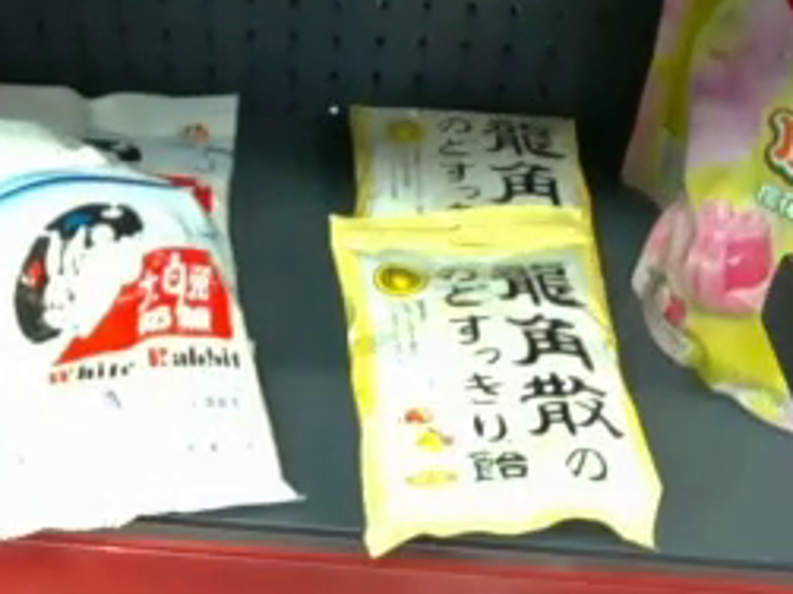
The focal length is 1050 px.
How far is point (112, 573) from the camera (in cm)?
43.1
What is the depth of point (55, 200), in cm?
46.5
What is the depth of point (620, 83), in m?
0.591
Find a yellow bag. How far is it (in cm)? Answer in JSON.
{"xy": [503, 443], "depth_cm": 44.7}
